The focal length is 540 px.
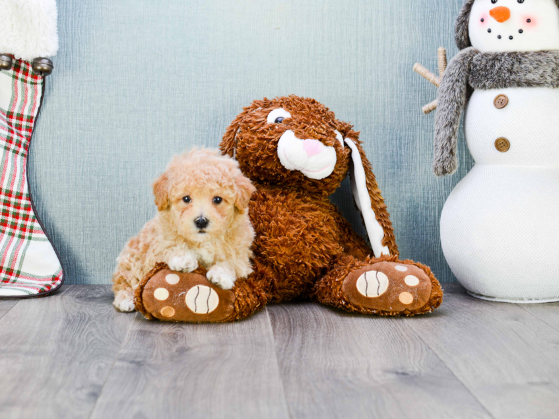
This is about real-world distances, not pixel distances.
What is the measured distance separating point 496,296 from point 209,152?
70cm

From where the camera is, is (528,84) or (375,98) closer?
(528,84)

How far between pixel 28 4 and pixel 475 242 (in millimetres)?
1119

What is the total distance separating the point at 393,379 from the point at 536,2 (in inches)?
34.5

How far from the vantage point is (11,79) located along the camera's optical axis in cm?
126

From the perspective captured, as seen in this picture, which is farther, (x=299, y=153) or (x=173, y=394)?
(x=299, y=153)

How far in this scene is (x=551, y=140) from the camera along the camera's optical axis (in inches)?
46.0

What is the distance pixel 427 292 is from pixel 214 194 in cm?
45

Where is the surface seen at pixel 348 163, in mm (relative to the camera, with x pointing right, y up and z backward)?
(157, 105, -1236)

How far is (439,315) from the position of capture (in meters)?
1.09

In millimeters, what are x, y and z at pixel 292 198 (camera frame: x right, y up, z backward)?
(29, 25, -1182)

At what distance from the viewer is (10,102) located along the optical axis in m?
1.27

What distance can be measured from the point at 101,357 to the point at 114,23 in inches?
33.6

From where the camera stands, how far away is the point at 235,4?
1.34 meters

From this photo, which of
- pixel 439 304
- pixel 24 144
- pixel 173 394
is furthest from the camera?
pixel 24 144

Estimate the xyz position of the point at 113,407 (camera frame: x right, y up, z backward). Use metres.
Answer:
(-0.20, -0.24, -0.66)

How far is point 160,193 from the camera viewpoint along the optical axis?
3.28 feet

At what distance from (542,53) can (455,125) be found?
23 centimetres

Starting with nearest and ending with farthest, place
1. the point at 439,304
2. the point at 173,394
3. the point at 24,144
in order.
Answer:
1. the point at 173,394
2. the point at 439,304
3. the point at 24,144

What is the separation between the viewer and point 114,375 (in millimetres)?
758

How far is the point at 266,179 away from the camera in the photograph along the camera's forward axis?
1.21 m

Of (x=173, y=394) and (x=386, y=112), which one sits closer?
(x=173, y=394)

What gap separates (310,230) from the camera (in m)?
1.16
